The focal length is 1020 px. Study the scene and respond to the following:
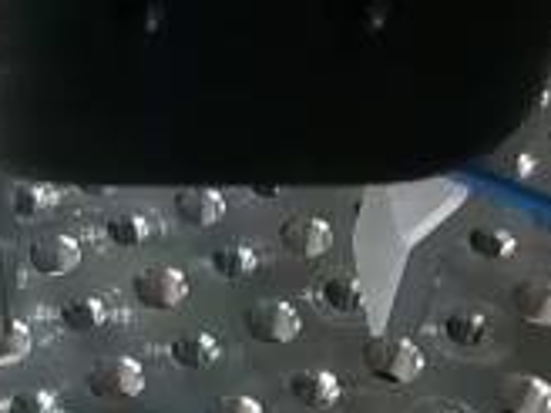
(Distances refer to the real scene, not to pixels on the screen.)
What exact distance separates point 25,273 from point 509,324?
3.21 inches

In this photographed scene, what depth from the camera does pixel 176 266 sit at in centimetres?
17.7

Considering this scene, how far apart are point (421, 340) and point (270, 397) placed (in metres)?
0.03

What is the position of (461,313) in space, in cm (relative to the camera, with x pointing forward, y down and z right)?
(17.6, 1.8, 3.1)

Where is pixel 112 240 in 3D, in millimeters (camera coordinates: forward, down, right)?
(181, 6, -29)

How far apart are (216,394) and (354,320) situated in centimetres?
2.7

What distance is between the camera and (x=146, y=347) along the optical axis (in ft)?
0.54

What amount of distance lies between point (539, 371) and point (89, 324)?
7.3 centimetres

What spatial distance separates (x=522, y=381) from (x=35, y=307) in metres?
0.08

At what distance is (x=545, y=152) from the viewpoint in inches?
7.98

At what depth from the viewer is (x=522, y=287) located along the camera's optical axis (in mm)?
181

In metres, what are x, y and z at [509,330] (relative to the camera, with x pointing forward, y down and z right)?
(0.174, 0.021, 0.038)

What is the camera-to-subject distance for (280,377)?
0.16 m

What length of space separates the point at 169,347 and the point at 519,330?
2.25 inches

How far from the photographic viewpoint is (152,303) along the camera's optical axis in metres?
0.18

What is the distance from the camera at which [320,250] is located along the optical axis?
0.18m

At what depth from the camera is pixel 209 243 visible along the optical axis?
182mm

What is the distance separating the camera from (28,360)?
16.2cm
